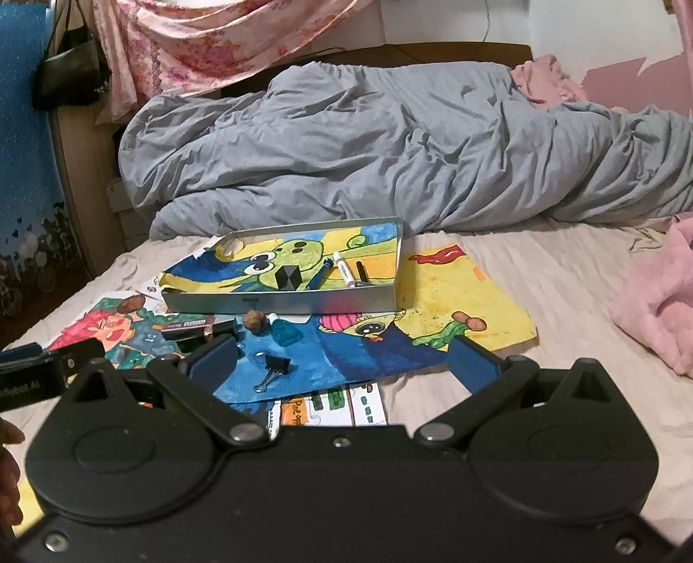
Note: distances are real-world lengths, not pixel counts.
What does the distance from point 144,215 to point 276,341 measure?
0.79 meters

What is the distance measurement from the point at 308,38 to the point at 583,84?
1.10m

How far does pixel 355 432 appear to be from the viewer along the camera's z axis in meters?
0.06

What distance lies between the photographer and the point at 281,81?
83.9 cm

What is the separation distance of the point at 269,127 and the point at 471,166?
0.47 metres

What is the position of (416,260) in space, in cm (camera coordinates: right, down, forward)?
(10.8, -0.5, 47.9)

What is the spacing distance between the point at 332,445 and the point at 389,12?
160.8cm

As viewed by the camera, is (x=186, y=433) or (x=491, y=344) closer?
(x=186, y=433)

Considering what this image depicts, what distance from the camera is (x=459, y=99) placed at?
0.66 m

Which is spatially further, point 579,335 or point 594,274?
point 594,274

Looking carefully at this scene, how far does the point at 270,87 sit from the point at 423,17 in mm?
845

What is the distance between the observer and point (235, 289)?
48.4cm

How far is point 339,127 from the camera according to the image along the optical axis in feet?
2.20

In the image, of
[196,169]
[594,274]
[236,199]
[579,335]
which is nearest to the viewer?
[579,335]

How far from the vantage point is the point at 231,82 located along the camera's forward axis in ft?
3.71

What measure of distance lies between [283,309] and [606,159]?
617 millimetres

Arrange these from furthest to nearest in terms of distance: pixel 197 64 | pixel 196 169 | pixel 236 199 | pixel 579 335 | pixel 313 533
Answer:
pixel 197 64 → pixel 196 169 → pixel 236 199 → pixel 579 335 → pixel 313 533

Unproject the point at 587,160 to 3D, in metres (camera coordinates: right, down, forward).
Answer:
(0.439, -0.186, 0.440)

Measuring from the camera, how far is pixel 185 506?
0.112ft

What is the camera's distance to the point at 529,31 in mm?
1032

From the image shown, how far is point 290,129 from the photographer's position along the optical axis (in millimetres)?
684

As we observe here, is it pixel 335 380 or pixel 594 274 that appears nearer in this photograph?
pixel 335 380

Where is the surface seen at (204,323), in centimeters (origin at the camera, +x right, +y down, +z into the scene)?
(-18.2, 7.7, 38.4)
